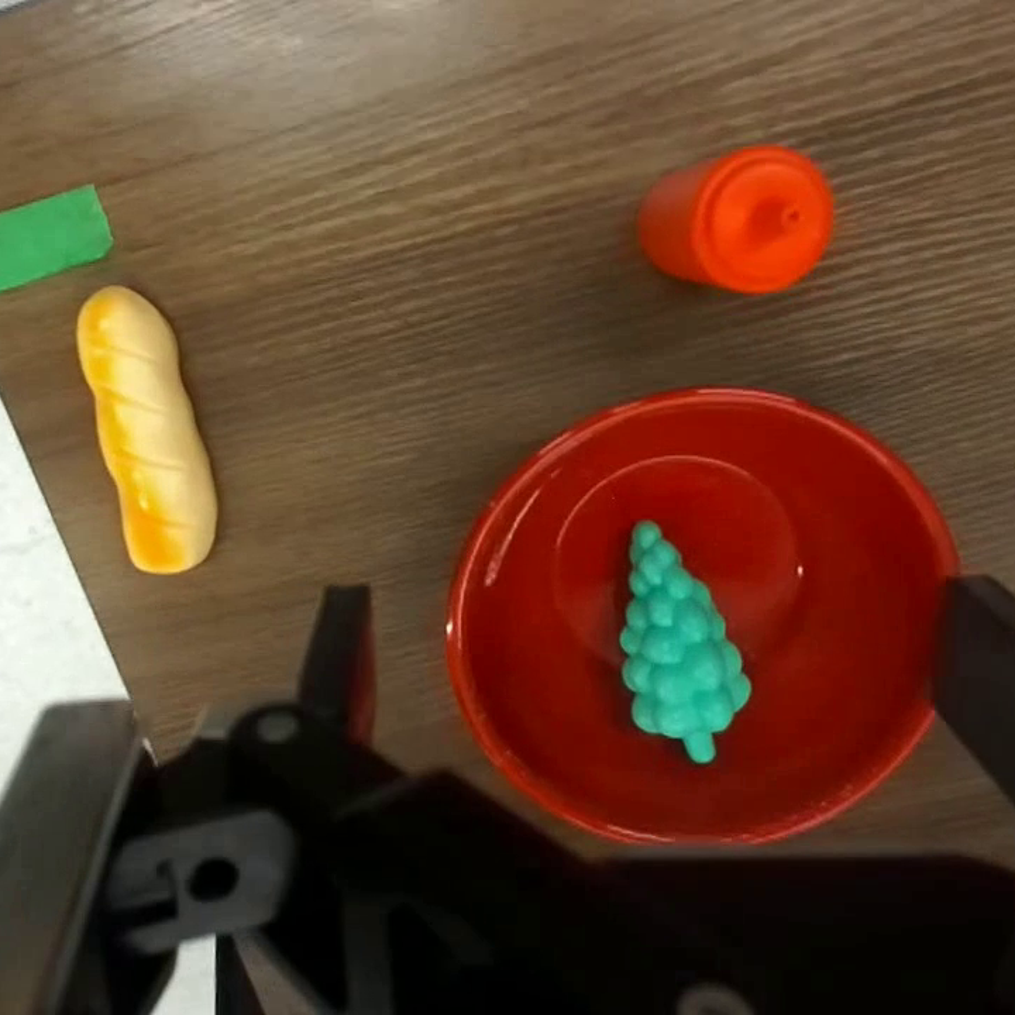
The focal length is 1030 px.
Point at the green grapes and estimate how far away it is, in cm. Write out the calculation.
Location: (683, 649)
Endpoints: (650, 520), (704, 764)
Size in the image = √((704 − 650)² + (764 − 520)²) = 250 px
Real size ≈ 9.4 cm
Distance from the camera = focal length × real size ÷ size in the image = 1030 × 9.4 ÷ 250 = 38.7 cm
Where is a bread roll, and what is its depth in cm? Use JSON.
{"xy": [148, 429], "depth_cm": 34.9}
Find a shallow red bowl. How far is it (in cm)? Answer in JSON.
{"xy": [845, 564], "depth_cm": 36.5}
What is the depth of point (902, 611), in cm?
34.1
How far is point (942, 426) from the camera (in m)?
0.364
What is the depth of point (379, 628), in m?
0.396
